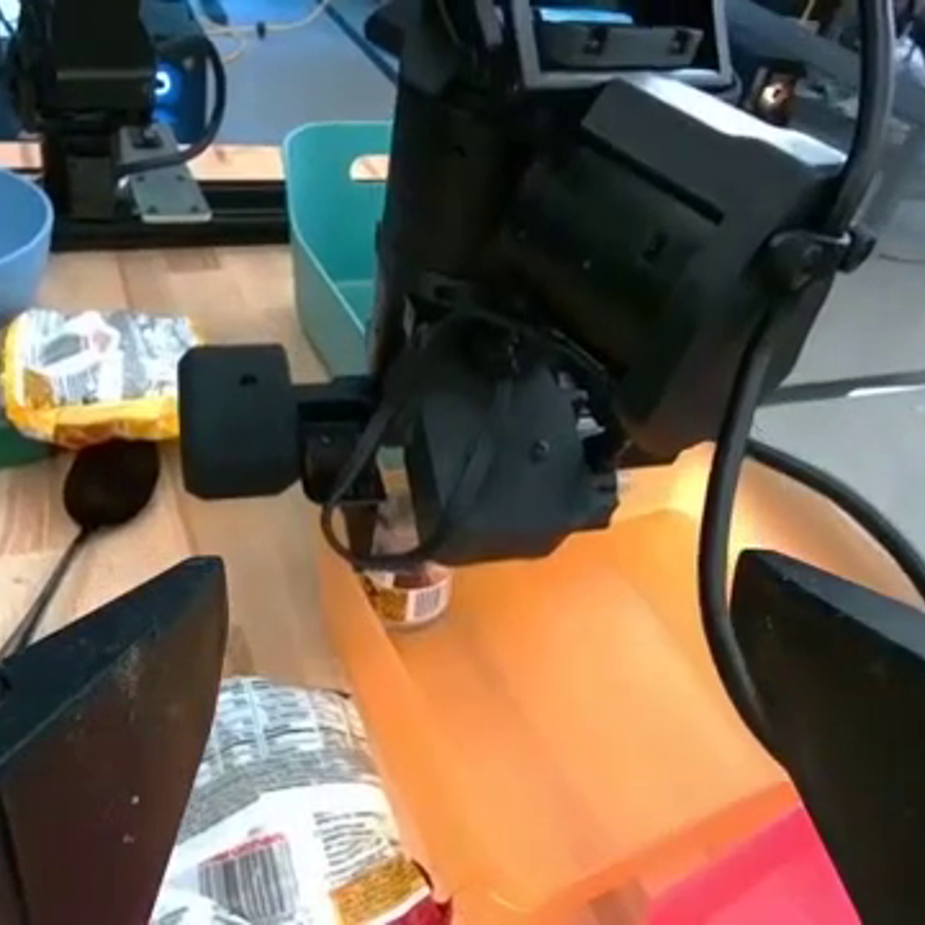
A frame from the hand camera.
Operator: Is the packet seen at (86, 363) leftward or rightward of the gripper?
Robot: left
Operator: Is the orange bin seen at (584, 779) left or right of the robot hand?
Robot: right
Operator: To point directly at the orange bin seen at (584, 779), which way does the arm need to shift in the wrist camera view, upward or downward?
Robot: down
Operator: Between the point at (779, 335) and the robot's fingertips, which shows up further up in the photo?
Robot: the point at (779, 335)
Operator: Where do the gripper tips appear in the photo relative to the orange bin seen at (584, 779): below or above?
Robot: above
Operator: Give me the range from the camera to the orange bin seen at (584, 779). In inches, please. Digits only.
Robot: 14.0
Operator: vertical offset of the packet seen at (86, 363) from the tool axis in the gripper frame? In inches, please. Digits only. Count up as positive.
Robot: -1.9
